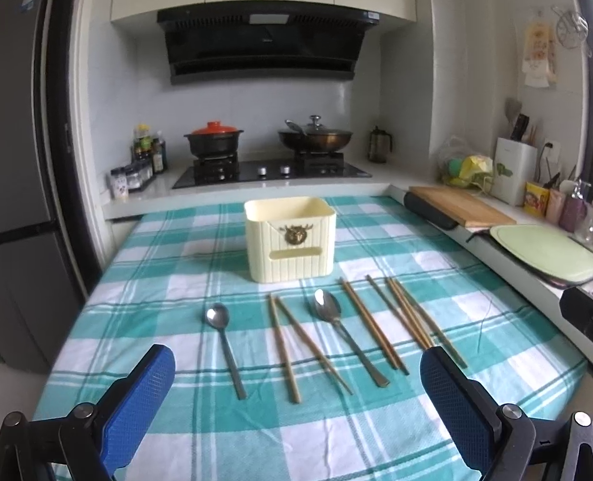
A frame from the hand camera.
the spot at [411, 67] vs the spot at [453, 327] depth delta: 67.9 centimeters.
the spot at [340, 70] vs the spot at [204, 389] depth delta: 95.6 centimeters.
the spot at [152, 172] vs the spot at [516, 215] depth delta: 36.1 centimeters.
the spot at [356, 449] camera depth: 24.6 centimeters.
